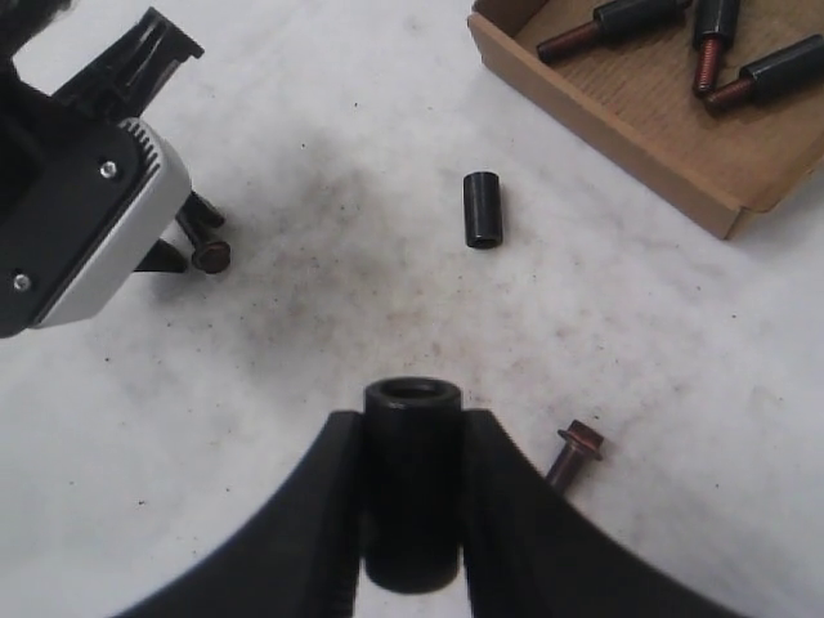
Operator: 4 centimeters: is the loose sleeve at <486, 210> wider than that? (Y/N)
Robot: N.
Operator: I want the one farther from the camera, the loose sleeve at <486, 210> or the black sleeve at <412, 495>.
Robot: The loose sleeve.
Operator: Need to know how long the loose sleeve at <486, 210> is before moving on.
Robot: 3.7 centimeters.
